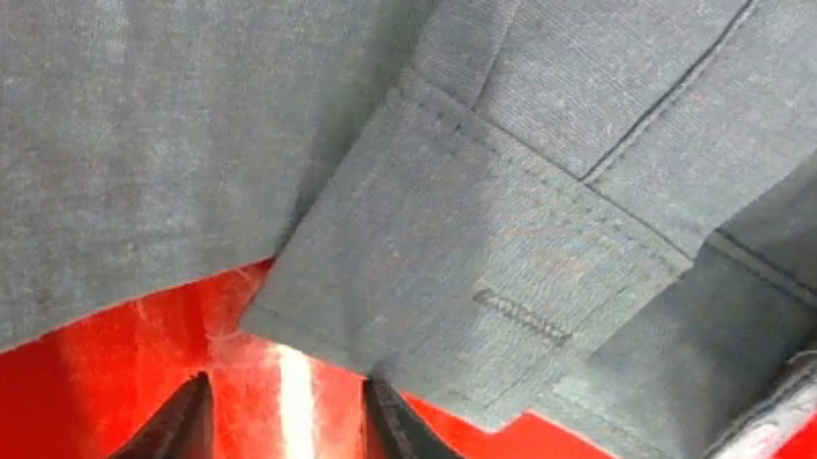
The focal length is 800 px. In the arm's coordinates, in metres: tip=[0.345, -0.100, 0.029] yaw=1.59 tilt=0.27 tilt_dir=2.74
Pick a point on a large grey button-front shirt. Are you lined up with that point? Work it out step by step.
Large grey button-front shirt: pixel (60, 64)
Where the gripper would land: (279, 344)
Offset right in the picture ≈ -0.030 m
Offset up in the picture ≈ 0.066 m
Picture right, in the arm's axes = (cos(yaw), sin(yaw)) = (cos(1.59), sin(1.59)) = (-0.019, 1.000)
Picture up, in the arm's axes = (-sin(yaw), cos(yaw)) = (-1.000, -0.019)
Move = offset right × picture right + offset up × picture up = -0.030 × (-0.019, 1.000) + 0.066 × (-1.000, -0.019) = (-0.065, -0.031) m
Target = tip + move = (0.345, -0.100) + (-0.065, -0.031) = (0.280, -0.131) m
Length of the move = √((-0.065)² + (-0.031)²) = 0.072 m
Lined up (within 0.02 m)? 0.072 ≥ 0.02, so no
